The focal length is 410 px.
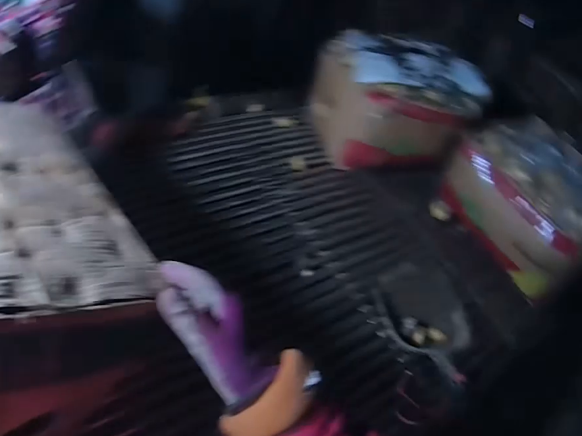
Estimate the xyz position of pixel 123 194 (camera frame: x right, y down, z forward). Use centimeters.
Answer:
(-37.6, -6.1, 86.6)

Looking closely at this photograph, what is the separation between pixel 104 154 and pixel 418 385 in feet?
2.822

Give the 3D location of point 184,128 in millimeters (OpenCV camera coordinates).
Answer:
(-274, -239, 1023)

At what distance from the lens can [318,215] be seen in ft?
3.133

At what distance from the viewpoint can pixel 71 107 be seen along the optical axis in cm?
81.8

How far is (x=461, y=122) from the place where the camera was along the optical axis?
93.5 centimetres

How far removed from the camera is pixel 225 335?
0.318 metres

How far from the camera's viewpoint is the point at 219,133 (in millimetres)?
1048

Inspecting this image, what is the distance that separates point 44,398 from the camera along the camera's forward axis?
0.253 m

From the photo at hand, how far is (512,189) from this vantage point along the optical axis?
34.21 inches

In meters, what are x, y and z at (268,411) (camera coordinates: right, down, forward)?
(-0.016, 0.158, 0.306)

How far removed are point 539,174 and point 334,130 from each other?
1.733 feet

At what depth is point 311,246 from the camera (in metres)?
0.876

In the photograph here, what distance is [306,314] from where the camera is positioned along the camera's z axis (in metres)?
0.739

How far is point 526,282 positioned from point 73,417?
1033 millimetres
